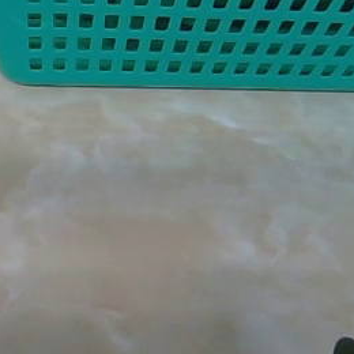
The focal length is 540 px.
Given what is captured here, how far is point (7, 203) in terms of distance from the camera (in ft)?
0.682

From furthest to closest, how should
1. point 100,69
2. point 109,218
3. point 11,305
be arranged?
point 100,69 > point 109,218 > point 11,305

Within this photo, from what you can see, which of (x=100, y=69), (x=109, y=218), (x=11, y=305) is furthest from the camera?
(x=100, y=69)

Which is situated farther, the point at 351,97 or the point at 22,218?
the point at 351,97

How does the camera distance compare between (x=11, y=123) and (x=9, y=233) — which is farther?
(x=11, y=123)

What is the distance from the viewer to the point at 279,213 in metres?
0.231

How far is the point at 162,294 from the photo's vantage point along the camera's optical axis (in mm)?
195

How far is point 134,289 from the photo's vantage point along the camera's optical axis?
0.195 meters

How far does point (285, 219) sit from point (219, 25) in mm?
86

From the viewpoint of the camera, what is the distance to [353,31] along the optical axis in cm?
25.2

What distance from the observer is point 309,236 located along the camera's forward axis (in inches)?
8.90

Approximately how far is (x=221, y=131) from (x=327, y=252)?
73 millimetres

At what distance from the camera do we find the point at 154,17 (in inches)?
8.73

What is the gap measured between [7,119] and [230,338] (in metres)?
0.135

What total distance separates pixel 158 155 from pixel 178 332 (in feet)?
0.273

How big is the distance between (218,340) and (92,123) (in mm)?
113

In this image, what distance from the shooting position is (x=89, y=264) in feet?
0.647

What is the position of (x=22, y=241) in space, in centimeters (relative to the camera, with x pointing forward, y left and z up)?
(19.8, 5.9, -2.5)

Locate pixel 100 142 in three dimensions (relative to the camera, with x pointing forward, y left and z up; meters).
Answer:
(0.240, 0.035, 0.016)

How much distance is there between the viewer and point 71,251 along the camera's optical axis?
20.0cm

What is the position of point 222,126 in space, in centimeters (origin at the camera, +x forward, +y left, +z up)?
(26.1, -2.1, 2.4)

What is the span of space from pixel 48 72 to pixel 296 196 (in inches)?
4.91

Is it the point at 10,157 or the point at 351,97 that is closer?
the point at 10,157
